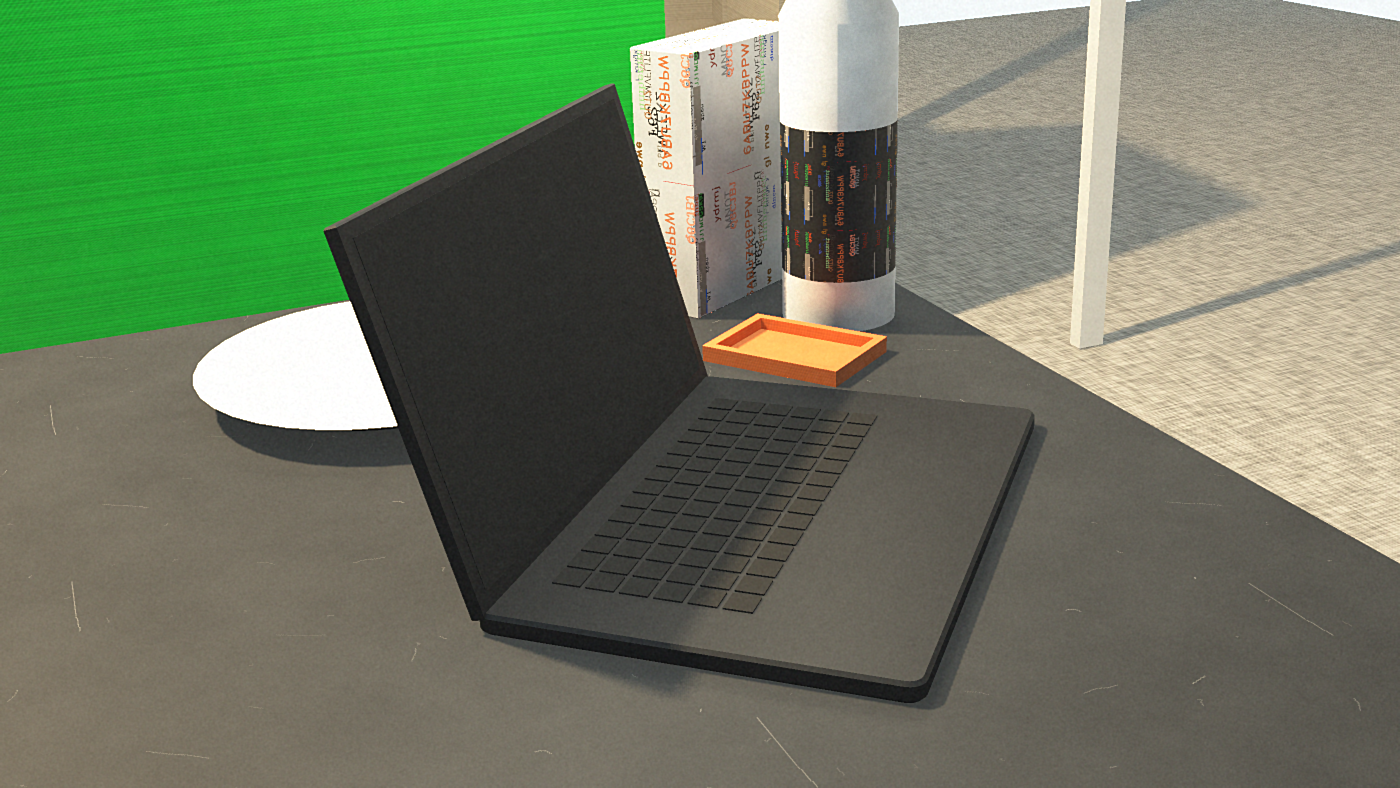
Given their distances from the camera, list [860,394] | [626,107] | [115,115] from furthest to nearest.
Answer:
[626,107] → [115,115] → [860,394]

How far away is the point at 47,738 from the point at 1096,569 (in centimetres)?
53.5

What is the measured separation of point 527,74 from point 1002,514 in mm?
932

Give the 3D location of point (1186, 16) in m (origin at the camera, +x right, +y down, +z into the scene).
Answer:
(1.941, -1.506, 6.339)

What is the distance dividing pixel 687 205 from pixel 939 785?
2.067 ft

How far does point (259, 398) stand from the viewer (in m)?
1.103

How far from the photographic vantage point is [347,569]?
0.884 meters

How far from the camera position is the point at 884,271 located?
1.208 m

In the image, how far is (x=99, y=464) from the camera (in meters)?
1.028

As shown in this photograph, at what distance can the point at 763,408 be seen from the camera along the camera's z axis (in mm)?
1048

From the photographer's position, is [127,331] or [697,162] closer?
[697,162]

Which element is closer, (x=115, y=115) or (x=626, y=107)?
(x=115, y=115)

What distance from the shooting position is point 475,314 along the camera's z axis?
848mm

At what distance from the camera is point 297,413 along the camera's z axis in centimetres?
108.7

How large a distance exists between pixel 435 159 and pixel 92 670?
958 mm

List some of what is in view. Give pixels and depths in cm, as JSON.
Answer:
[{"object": "laptop", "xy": [647, 449], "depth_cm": 99.3}, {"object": "box", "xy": [713, 156], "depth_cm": 122.2}]

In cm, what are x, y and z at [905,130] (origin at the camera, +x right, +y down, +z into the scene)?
(60.3, -77.3, 466.0)

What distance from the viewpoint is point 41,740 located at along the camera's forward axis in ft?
2.424
